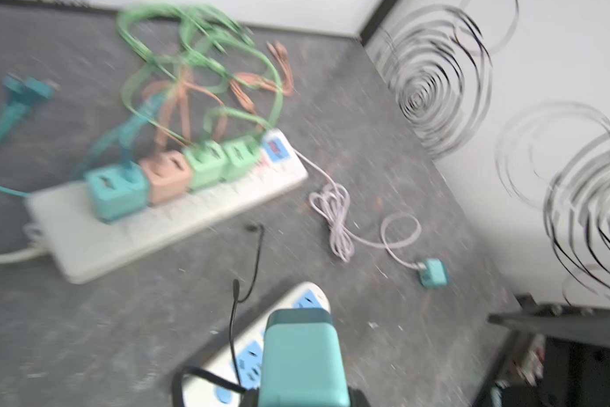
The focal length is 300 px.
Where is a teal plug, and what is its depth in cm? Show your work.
Location: (119, 186)
Edges: (112, 164), (126, 214)
Apparent span = √((126 − 112)² + (214 − 164)²) = 52 px
True span ≈ 4.4 cm
Depth = focal length × true span / apparent span = 300 × 4.4 / 52 = 25.4 cm
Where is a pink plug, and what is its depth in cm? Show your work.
Location: (166, 170)
Edges: (161, 152), (173, 198)
Apparent span = √((173 − 161)² + (198 − 152)²) = 48 px
True span ≈ 4.4 cm
Depth = focal length × true span / apparent span = 300 × 4.4 / 48 = 27.5 cm
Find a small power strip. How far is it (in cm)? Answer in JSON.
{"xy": [93, 247], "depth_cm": 26.1}
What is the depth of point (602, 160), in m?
0.544
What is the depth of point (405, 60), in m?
0.742
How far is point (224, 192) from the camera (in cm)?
35.0
